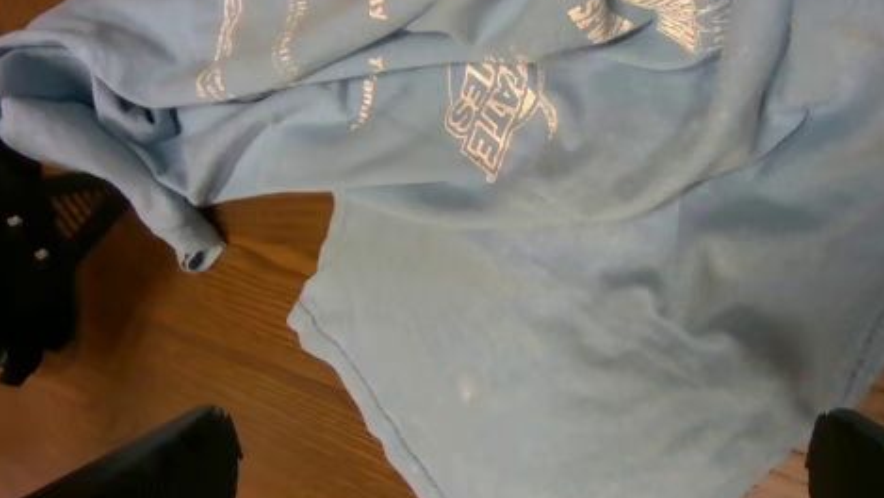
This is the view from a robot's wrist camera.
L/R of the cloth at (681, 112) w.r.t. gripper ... Right.
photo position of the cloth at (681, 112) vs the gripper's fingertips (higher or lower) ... Higher.
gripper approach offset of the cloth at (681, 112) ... 5 in.
